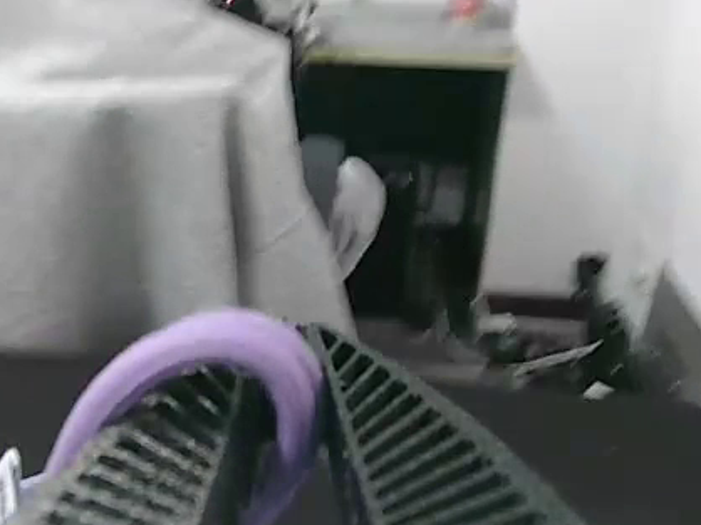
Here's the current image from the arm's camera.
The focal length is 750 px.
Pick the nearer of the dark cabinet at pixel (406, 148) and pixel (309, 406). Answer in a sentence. Between the dark cabinet at pixel (406, 148) and pixel (309, 406), the lens is nearest to pixel (309, 406).
